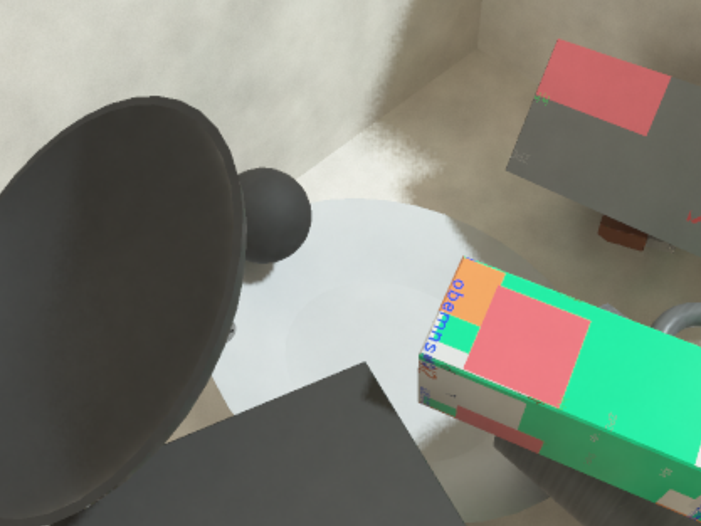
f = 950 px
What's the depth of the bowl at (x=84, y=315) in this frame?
Its depth is about 30.4 centimeters.
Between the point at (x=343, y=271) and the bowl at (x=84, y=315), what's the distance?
It comes to 18.1 centimeters.
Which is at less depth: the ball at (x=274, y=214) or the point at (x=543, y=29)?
The ball at (x=274, y=214) is closer to the camera.
